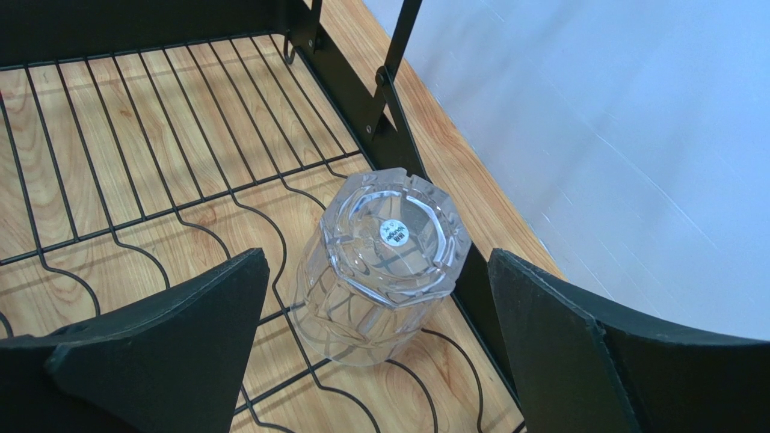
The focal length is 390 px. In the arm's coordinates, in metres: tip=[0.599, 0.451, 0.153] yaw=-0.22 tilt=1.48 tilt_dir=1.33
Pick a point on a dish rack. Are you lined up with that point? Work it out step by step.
Dish rack: at (142, 67)
Going straight down, the gripper lands at: (369, 274)
Error right in the picture ~ -0.175 m
Error up in the picture ~ 0.214 m
Picture right, in the arm's axes = (cos(yaw), sin(yaw)) = (cos(-0.22), sin(-0.22)) = (0.976, -0.218)
Picture up, in the arm's axes = (-sin(yaw), cos(yaw)) = (0.218, 0.976)
Move = error right * picture right + error up * picture up = -0.175 * (0.976, -0.218) + 0.214 * (0.218, 0.976) = (-0.124, 0.247) m
New position = tip + move = (0.599, 0.451) + (-0.124, 0.247) = (0.475, 0.698) m
Distance to move = sqrt((-0.124)**2 + 0.247**2) = 0.276 m
Lined up (within 0.02 m)? 0.276 >= 0.02, so no
